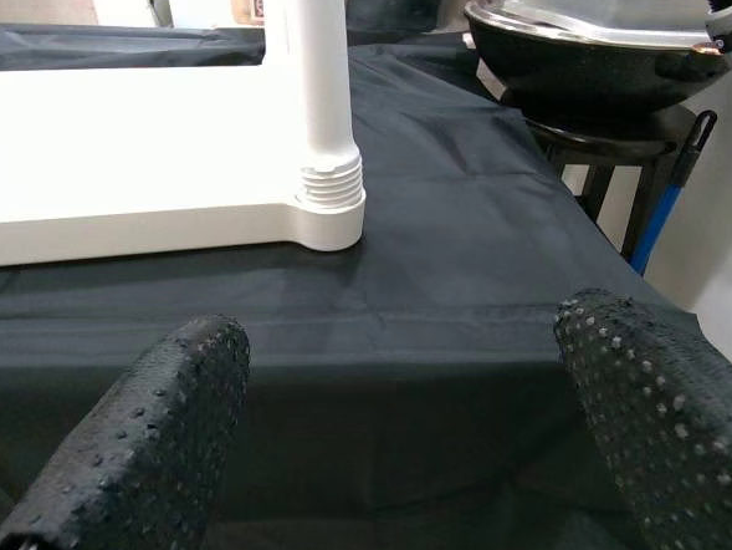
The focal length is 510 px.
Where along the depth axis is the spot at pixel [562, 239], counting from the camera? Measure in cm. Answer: 36.7 cm
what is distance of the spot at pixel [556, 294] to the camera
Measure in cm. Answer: 31.7 cm
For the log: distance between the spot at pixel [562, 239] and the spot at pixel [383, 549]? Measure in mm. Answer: 261 mm
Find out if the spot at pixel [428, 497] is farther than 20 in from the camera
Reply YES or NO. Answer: NO
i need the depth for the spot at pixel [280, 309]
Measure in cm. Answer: 30.5 cm
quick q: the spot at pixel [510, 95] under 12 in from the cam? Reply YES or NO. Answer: NO
